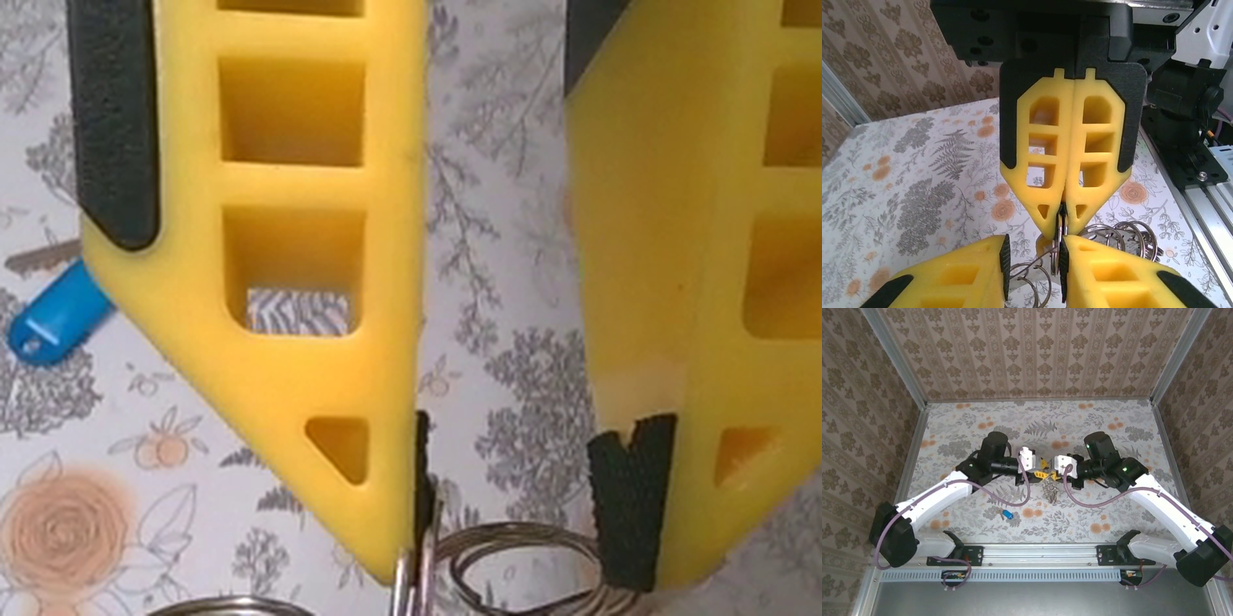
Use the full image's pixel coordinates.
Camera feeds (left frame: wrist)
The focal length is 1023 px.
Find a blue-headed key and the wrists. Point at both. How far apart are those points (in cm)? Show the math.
Blue-headed key: pixel (63, 317), depth: about 34.5 cm
Wrists: pixel (252, 612), depth: about 31.5 cm
Gap across the image: about 11.4 cm
Depth gap = 34.5 - 31.5 = 3.0 cm
Straight-line distance = sqrt(gap across the image^2 + depth gap^2) = sqrt(11.4^2 + 3.0^2) = 11.8 cm
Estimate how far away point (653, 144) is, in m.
0.097
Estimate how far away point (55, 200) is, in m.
0.374
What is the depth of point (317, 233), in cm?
8.2
